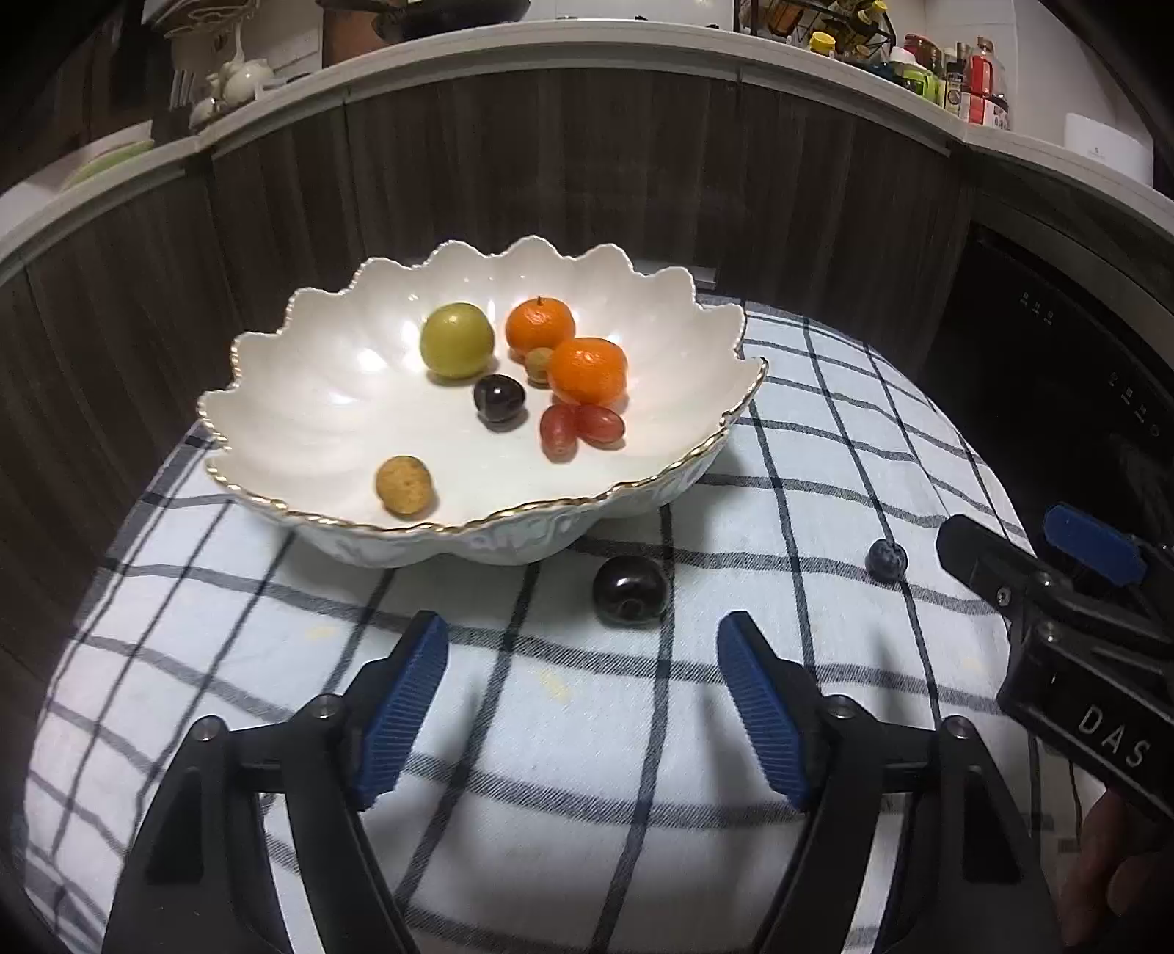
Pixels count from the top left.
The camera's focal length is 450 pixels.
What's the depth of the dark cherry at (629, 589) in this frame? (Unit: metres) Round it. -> 0.16 metres
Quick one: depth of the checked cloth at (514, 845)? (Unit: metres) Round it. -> 0.11 metres
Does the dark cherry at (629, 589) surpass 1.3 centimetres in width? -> yes
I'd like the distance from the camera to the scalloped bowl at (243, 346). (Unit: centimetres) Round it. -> 19 centimetres
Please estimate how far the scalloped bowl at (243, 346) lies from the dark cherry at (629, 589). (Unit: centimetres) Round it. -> 24 centimetres
